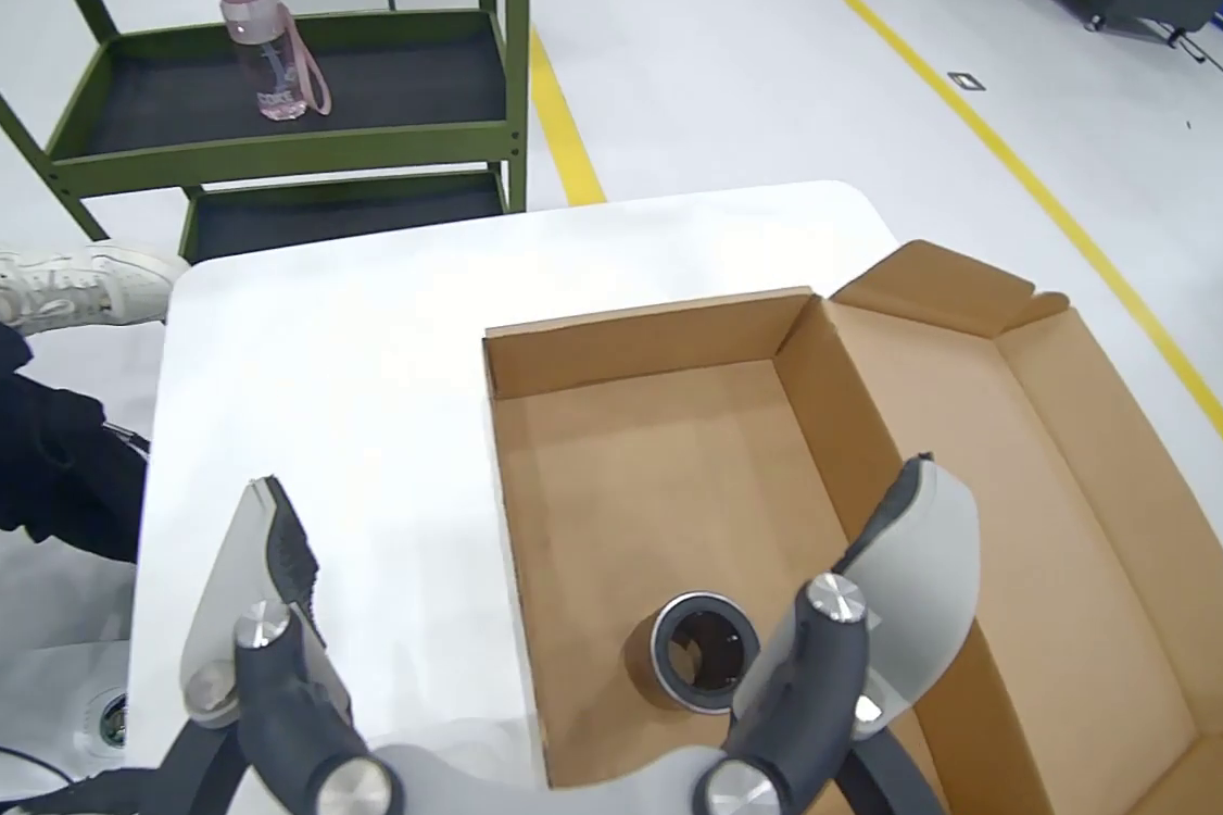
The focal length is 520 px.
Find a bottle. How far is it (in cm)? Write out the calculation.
Position in the image: (273, 57)
Opposite edges: (234, 45), (294, 21)
Apparent span = √((294 − 234)² + (45 − 21)²) = 65 px
Physical span ≈ 8.6 cm
Distance = focal length × physical span ÷ apparent span = 520 × 8.6 ÷ 65 = 68.8 cm
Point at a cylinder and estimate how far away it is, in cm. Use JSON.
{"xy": [689, 654], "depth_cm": 26.6}
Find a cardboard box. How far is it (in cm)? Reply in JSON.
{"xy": [1104, 722], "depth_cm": 23.4}
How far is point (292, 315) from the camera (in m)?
0.380
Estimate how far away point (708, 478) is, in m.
0.330
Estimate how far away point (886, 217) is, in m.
1.326
